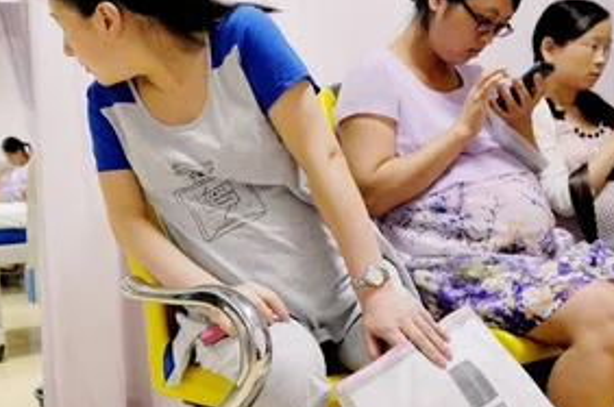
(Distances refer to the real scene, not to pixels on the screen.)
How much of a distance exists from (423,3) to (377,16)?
2.16 feet

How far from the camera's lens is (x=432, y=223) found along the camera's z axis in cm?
164

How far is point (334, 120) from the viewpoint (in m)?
1.68

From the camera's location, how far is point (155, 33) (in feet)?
4.17

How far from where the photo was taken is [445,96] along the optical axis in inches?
67.1

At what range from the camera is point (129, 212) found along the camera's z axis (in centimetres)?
136

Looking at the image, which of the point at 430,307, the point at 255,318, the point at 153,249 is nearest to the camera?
the point at 255,318

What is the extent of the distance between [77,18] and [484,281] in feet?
2.75

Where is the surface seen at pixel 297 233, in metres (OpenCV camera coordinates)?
(-0.02, 0.05, 1.39)

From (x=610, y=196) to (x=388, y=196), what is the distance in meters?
0.80

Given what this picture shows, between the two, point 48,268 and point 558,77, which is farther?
point 558,77

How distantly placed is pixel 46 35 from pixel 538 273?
3.56 feet

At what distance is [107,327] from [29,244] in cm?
168

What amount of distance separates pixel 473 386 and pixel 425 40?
0.75 m

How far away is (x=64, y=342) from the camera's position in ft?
5.99

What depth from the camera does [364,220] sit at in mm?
1303

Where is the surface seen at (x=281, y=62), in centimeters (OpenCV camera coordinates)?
(-4, -21, 130)

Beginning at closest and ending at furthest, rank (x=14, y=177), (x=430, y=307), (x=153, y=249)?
(x=153, y=249), (x=430, y=307), (x=14, y=177)

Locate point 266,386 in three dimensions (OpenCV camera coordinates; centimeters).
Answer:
(-5, 25, 114)

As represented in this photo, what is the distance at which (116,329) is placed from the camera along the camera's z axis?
1.89 metres

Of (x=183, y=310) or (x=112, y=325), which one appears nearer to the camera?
(x=183, y=310)

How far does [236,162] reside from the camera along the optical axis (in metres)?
1.33

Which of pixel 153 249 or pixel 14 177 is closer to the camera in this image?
pixel 153 249
